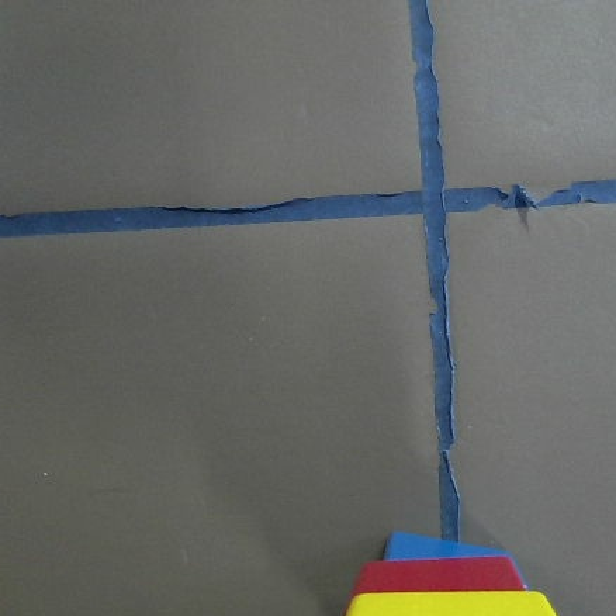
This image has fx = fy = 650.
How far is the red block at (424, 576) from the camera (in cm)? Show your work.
Real size ≈ 4.9 cm
Edges: (357, 579), (518, 572)
Size in pixels = √((518 − 357)² + (579 − 572)²) = 161 px
Depth = focal length × real size ÷ size in pixels = 650 × 4.9 ÷ 161 = 19.8 cm
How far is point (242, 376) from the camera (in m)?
0.272
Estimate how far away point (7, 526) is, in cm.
26.8
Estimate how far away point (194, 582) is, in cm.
26.6
